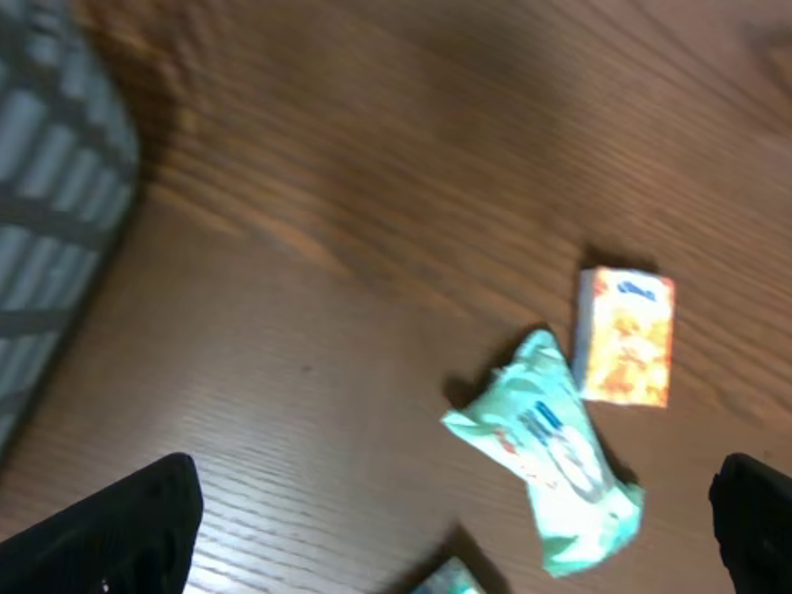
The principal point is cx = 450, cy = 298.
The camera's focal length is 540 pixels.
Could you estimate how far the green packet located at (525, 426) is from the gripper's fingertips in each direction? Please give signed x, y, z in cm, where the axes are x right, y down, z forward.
(3.9, 3.2, 18.0)
